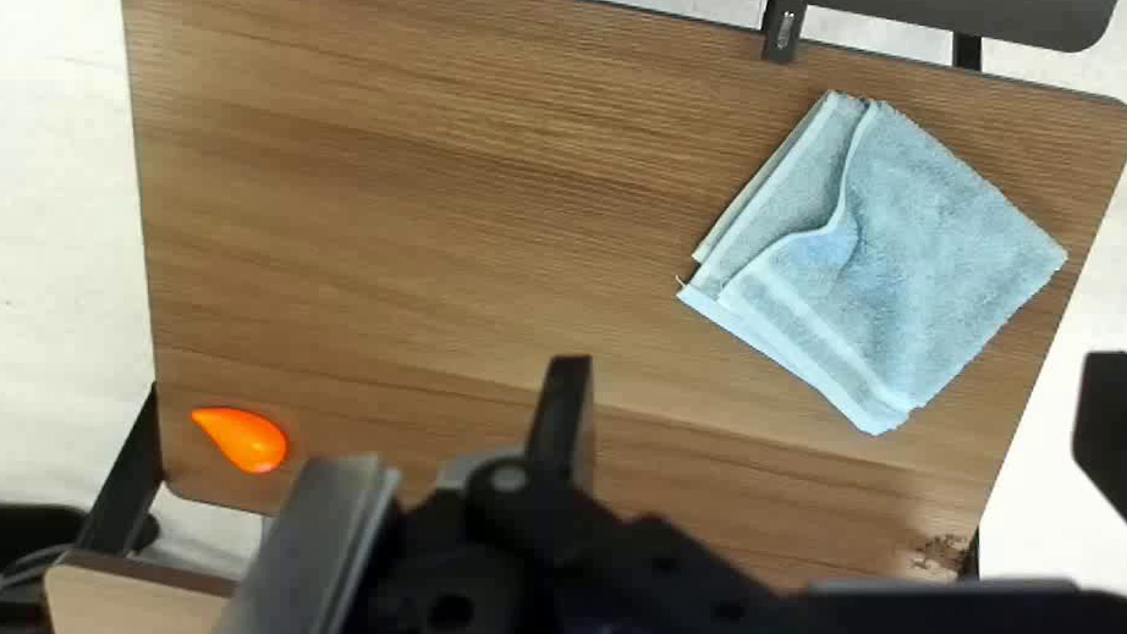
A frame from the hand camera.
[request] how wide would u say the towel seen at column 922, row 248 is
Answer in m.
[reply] 0.18
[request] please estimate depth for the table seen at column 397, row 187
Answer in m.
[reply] 0.60
